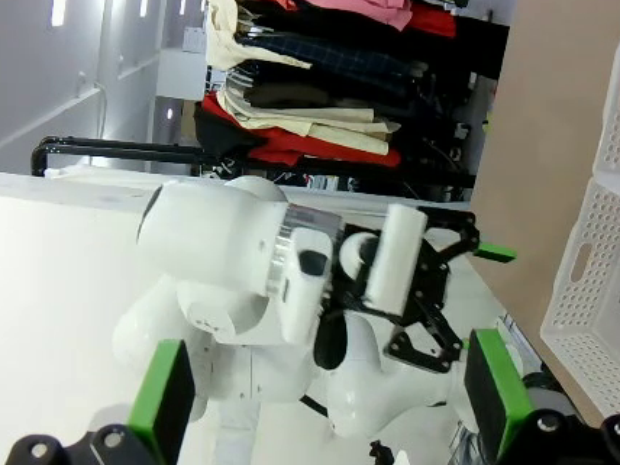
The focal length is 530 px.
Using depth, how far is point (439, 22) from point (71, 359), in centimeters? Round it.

My estimate is 200 centimeters.

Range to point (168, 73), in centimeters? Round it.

557 centimeters from the camera.

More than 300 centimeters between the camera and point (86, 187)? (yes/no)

No.

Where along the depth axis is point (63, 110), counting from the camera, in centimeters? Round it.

That's 318 centimeters.

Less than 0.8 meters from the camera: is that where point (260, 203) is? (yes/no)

Yes.

